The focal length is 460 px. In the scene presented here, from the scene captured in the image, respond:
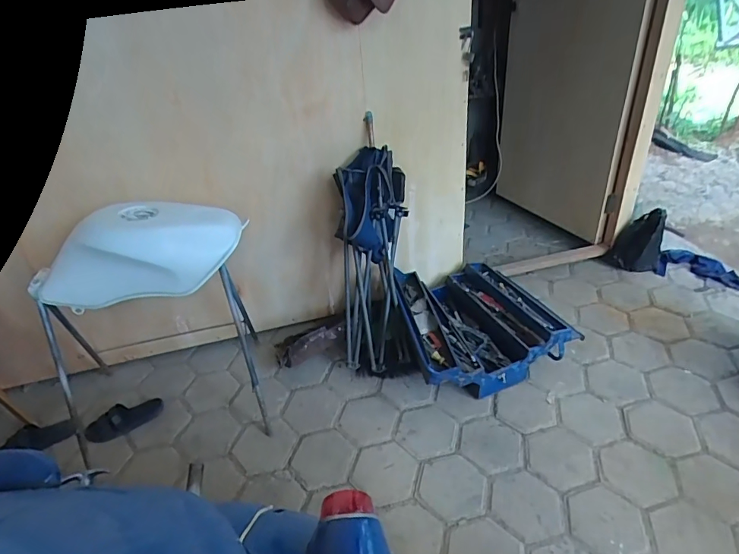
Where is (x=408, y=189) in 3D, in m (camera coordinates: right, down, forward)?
(0.153, -0.339, 1.772)

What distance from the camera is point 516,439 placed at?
56.85 inches

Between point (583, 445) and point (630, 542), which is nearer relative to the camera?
point (630, 542)

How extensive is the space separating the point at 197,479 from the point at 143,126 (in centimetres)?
112.7

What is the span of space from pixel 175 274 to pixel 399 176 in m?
0.829

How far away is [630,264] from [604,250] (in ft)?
0.482

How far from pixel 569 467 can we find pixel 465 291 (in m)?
0.761

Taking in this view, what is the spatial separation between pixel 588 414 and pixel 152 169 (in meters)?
1.720

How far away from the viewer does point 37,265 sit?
1.611 metres

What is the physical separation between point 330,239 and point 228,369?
650mm

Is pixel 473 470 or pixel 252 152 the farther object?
pixel 252 152

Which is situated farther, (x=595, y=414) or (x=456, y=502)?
(x=595, y=414)

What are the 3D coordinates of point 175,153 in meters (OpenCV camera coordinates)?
(-0.679, -0.431, 1.599)

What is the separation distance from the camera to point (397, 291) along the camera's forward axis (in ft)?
5.595

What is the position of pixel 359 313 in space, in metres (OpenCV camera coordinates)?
(-0.037, 0.138, 1.713)

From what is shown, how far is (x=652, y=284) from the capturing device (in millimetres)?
2040

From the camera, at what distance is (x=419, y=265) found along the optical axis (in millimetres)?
1898

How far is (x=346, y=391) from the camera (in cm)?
162.7

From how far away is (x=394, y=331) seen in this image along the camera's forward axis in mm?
1736

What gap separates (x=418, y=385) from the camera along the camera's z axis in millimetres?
1628

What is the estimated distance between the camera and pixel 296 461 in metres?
1.412

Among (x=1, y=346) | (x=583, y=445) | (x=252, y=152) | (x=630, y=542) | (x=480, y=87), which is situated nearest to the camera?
(x=630, y=542)

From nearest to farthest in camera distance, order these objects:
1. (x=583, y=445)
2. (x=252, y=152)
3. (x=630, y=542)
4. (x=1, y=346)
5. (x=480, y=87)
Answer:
(x=630, y=542) < (x=583, y=445) < (x=252, y=152) < (x=1, y=346) < (x=480, y=87)
